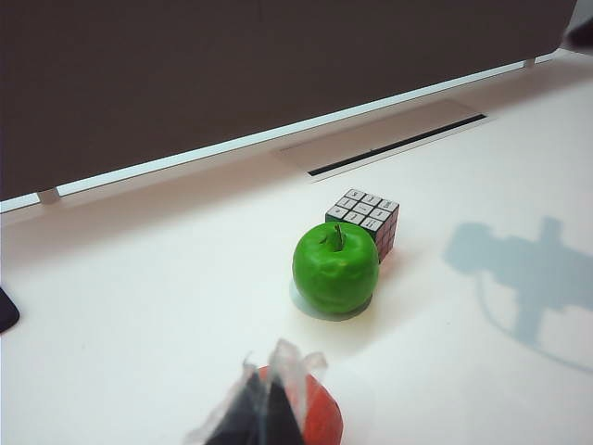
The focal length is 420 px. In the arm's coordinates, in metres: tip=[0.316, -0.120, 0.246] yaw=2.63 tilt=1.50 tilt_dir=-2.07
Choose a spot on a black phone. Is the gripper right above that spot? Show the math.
Black phone: at (9, 312)
Spot straight below the gripper: below the picture
Error right in the picture ≈ -0.276 m
Error up in the picture ≈ 0.216 m
Picture right, in the arm's axes = (cos(yaw), sin(yaw)) = (cos(2.63), sin(2.63)) = (-0.872, 0.490)
Picture up, in the arm's axes = (-sin(yaw), cos(yaw)) = (-0.490, -0.872)
Move = error right · picture right + error up · picture up = -0.276 · (-0.872, 0.490) + 0.216 · (-0.490, -0.872) = (0.135, -0.324) m
New position = tip + move = (0.316, -0.120) + (0.135, -0.324) = (0.451, -0.444) m
Distance to move = √(0.135² + (-0.324)²) = 0.351 m
Lined up (within 0.02 m)? 0.351 ≥ 0.02, so no
